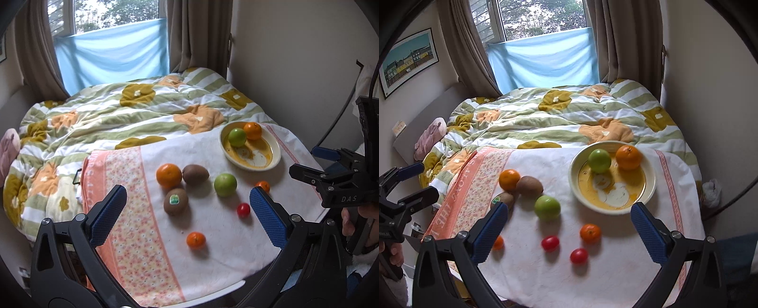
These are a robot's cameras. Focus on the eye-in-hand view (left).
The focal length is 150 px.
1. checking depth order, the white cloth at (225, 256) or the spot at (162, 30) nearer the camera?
The white cloth at (225, 256) sits closer.
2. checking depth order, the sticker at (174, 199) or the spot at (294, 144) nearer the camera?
The sticker at (174, 199) sits closer.
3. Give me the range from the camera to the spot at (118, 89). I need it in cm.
Around 93.9 cm.
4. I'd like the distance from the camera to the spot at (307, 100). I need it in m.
Maybe 0.660 m.
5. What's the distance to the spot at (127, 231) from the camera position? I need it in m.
Around 0.243 m.
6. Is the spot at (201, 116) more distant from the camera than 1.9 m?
No.
